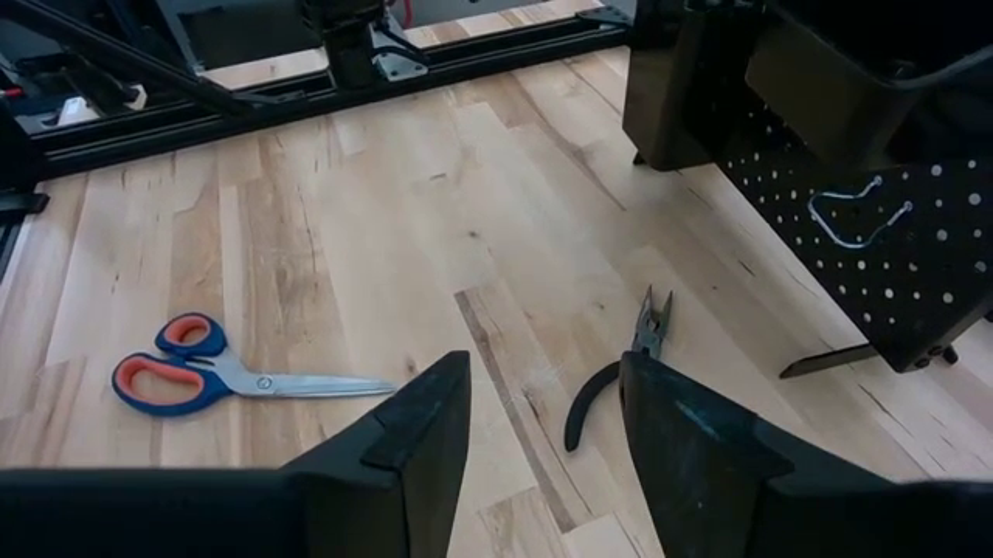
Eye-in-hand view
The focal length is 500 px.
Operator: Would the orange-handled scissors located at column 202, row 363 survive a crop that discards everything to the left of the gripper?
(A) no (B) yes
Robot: A
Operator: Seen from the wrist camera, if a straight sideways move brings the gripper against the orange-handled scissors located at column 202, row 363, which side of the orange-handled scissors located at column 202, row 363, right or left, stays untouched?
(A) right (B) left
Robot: B
